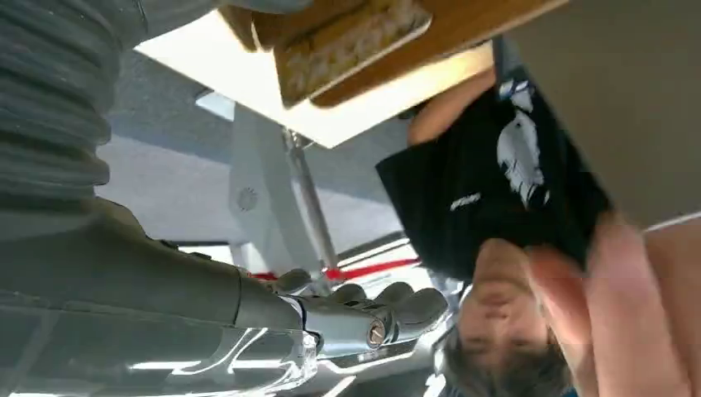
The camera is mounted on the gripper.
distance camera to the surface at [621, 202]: 21.0 centimetres.
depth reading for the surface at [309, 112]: 43.7 centimetres.
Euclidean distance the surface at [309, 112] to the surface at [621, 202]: 32.8 centimetres.
